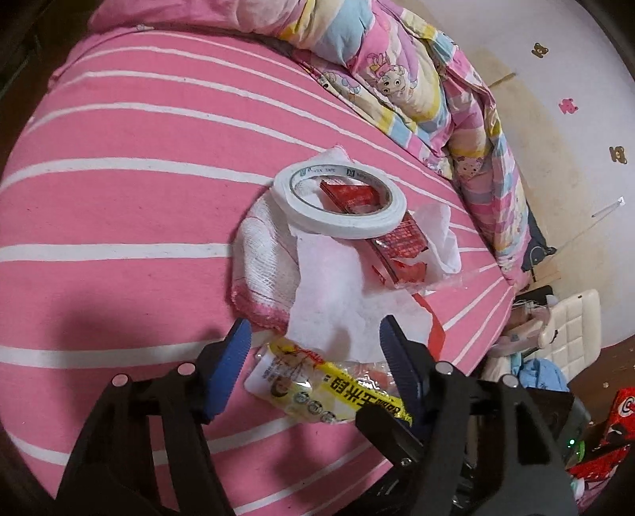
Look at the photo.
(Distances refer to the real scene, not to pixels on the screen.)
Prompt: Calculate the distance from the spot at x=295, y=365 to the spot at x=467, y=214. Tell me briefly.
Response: Best guess: 81.3 cm.

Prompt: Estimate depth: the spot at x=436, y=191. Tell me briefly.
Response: Close to 54.4 cm.

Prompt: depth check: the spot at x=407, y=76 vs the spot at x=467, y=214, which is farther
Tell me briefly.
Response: The spot at x=467, y=214 is further away.

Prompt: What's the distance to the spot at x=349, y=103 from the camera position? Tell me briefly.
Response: Depth: 39.8 cm.

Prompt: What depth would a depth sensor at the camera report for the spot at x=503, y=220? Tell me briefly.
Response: Around 65.7 cm.

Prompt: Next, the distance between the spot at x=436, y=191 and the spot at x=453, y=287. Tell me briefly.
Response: Around 26.2 cm, point to point.

